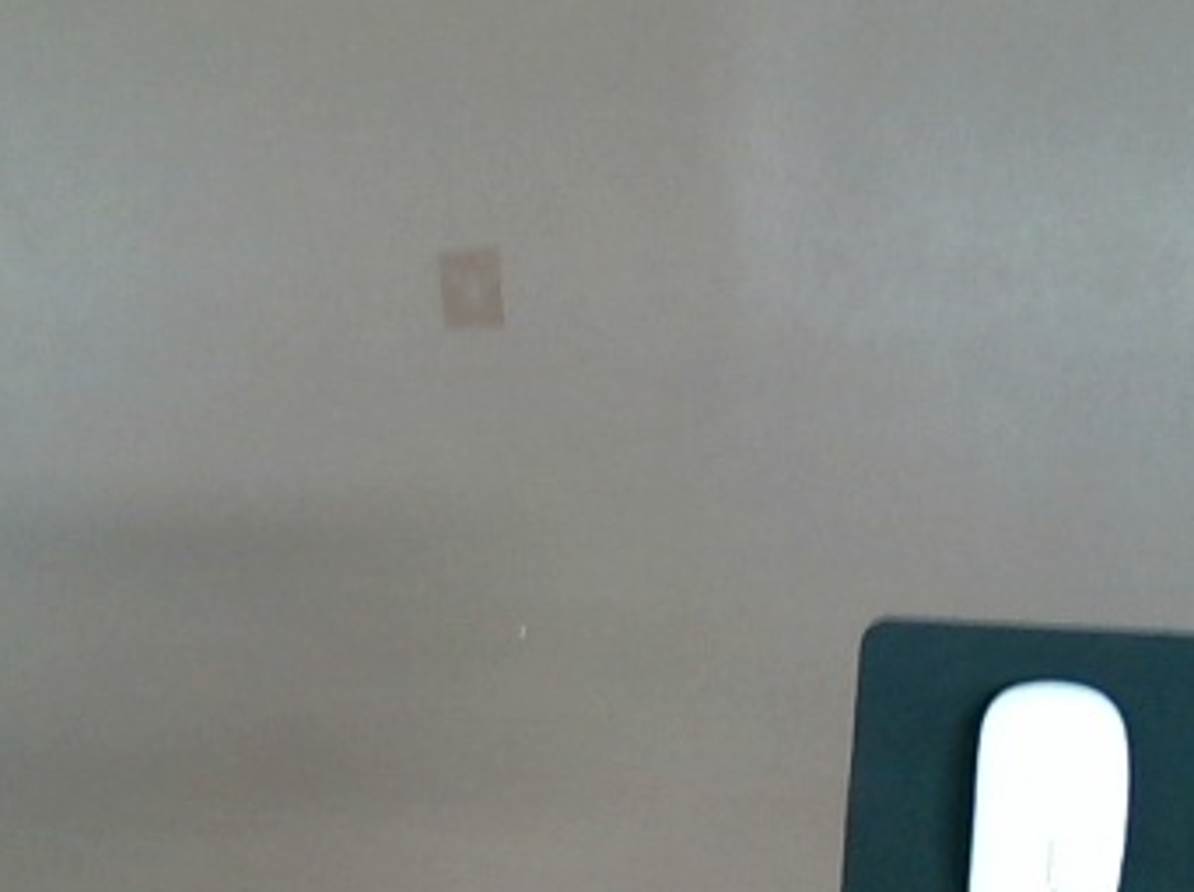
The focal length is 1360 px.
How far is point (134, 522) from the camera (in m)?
0.557
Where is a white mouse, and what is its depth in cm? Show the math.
Position in the image: (1055, 736)
Edge pixels: (976, 815), (1126, 826)
Span in pixels = √((1126 - 976)² + (826 - 815)²) = 150 px
Actual span ≈ 5.9 cm
Distance from the camera = focal length · actual span / span in pixels = 1360 · 5.9 / 150 = 53.5 cm
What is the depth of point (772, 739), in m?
0.553
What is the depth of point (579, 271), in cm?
52.1
